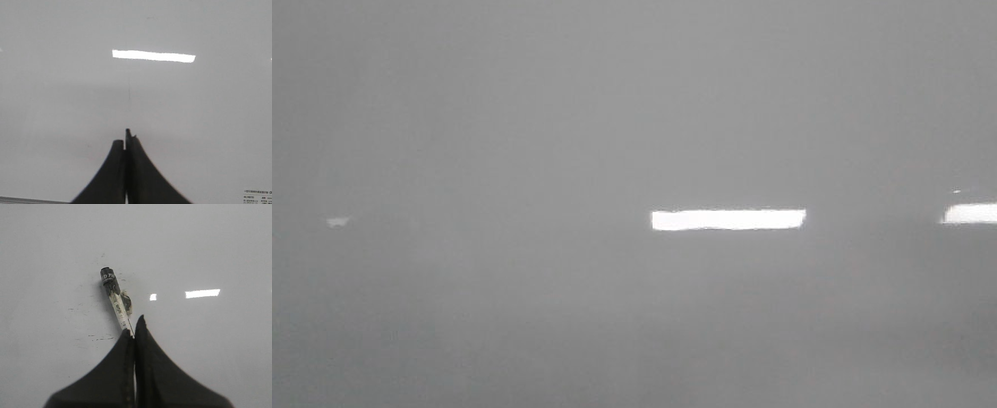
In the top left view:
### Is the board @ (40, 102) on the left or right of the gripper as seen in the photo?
Left.

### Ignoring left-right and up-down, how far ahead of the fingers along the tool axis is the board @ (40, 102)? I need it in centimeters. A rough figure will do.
About 19 cm.

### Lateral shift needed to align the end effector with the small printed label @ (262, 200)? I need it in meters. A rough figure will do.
Right: 0.18 m.

